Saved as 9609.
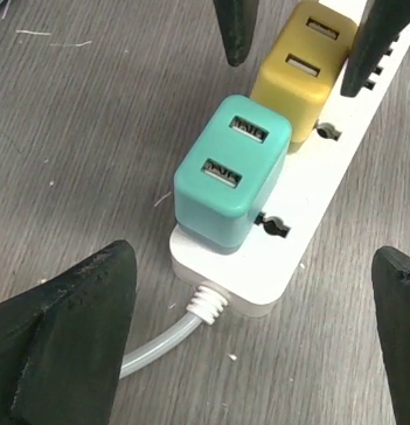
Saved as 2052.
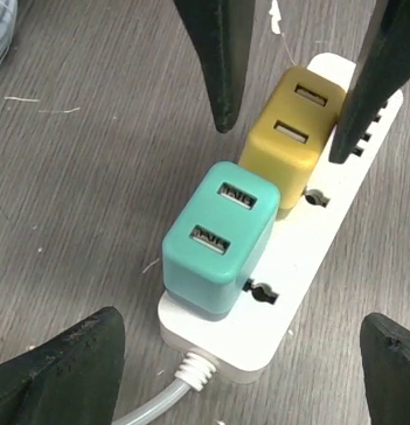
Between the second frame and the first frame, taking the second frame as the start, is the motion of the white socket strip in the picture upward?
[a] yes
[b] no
a
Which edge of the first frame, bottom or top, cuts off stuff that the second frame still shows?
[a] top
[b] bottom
a
